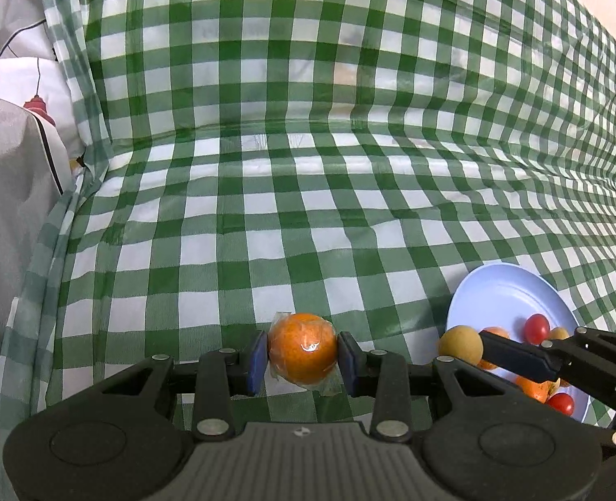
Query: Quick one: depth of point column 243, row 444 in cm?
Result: 5.2 cm
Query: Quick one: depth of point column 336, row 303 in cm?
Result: 24.5 cm
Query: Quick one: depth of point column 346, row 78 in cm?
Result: 36.0 cm
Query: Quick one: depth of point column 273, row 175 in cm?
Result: 33.1 cm
